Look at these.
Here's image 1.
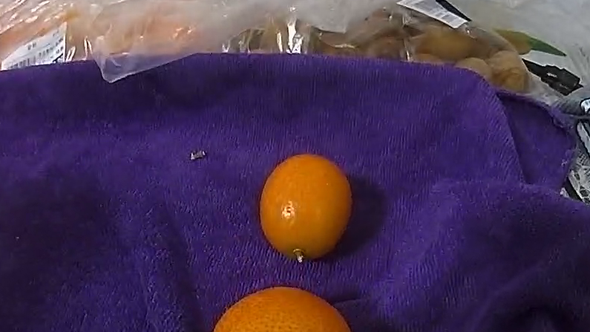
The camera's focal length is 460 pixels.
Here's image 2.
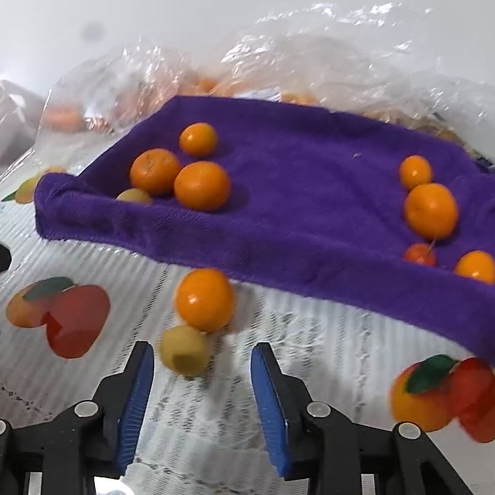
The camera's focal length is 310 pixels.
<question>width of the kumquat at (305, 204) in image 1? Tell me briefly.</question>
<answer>Around 0.030 m, I'd say.</answer>
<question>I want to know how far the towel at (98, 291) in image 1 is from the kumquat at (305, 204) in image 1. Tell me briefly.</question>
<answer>Best guess: 0.082 m.</answer>
